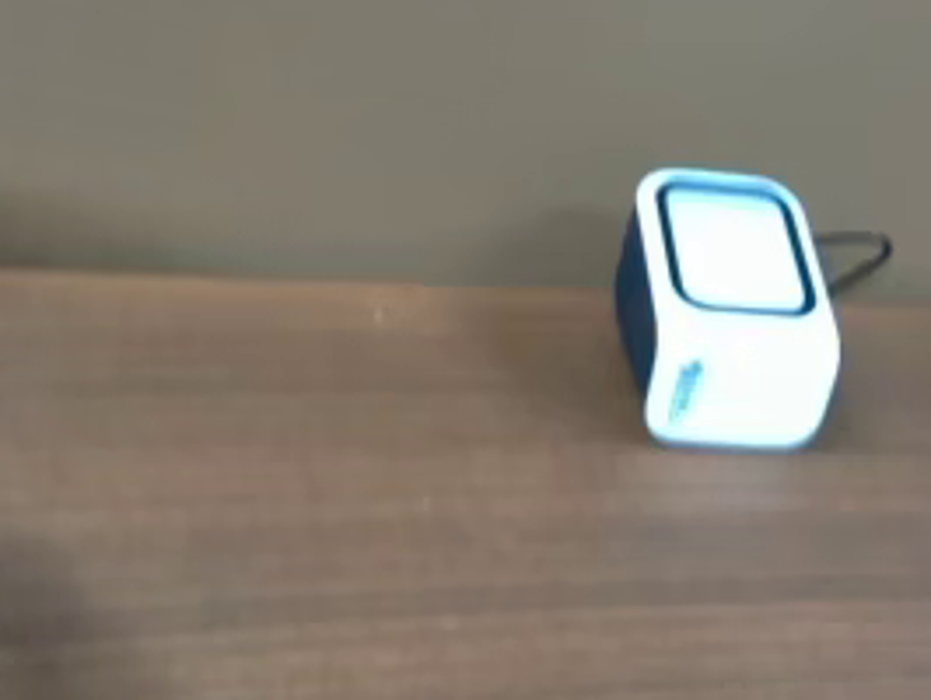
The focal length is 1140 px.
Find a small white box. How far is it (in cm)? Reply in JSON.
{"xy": [722, 288], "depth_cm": 53.2}
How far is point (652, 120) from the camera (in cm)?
60.7
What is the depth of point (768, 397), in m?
0.530
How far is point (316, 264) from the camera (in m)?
0.633
